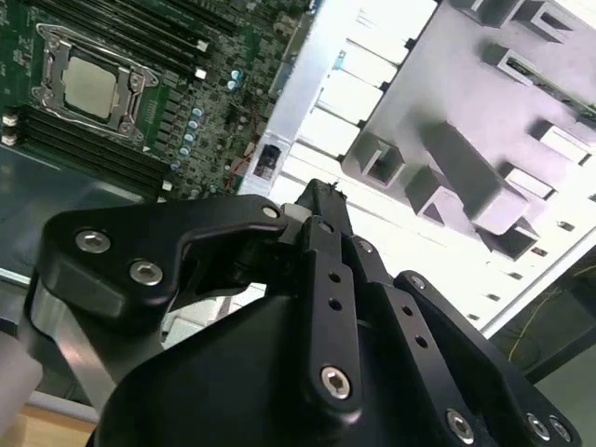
Operator: I need to know which is nearer the camera, pixel (417, 55) or pixel (45, 411). Reply in plain English.
Robot: Comparing how far pixel (417, 55) and pixel (45, 411) are from the camera, the nearer is pixel (417, 55).
Operator: How much distance separates the camera from pixel (575, 77)? A rough figure will do. Reply in plain English.
Robot: In camera coordinates, pixel (575, 77) has a depth of 12in.
Operator: Need the farther of pixel (51, 131) and pixel (572, 300) from the camera. Reply in plain English.
Robot: Of pixel (51, 131) and pixel (572, 300), the more remote from the camera is pixel (572, 300).
Operator: Can you tell how far pixel (113, 128) is from the camera? A rough figure will do. Reply in plain English.
Robot: Looking through the camera, pixel (113, 128) is about 13in away.
Operator: Estimate the camera's range to pixel (134, 88). A rough figure will do. Reply in plain English.
Robot: Measured from the camera, pixel (134, 88) is 13in away.
